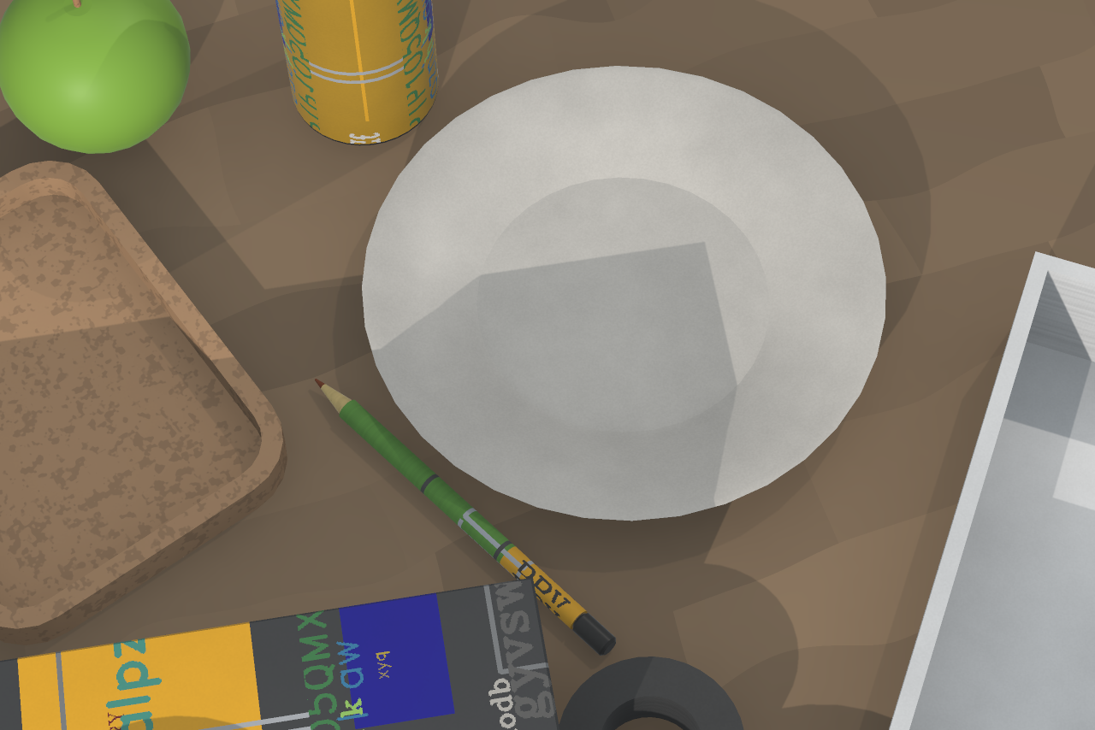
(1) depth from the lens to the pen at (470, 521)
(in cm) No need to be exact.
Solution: That's 82 cm.
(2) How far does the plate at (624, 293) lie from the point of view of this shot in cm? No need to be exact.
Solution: The plate at (624, 293) sits about 87 cm away.
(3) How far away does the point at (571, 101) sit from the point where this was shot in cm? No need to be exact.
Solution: Approximately 89 cm.
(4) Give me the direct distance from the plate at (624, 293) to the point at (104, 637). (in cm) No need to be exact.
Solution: Best guess: 21 cm.
